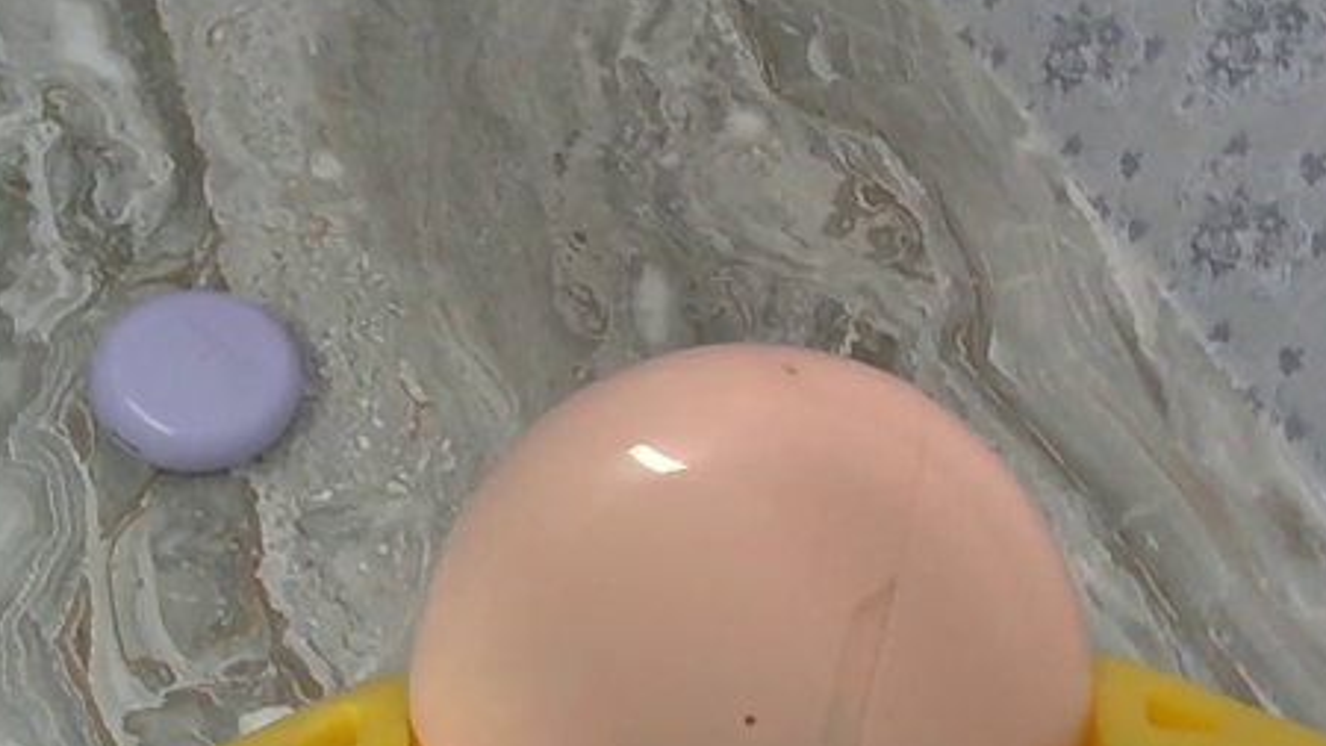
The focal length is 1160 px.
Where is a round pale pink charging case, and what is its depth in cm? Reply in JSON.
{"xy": [755, 676], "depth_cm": 7.5}
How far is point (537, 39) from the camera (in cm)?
44.6
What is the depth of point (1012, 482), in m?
0.084
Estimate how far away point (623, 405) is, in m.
0.081
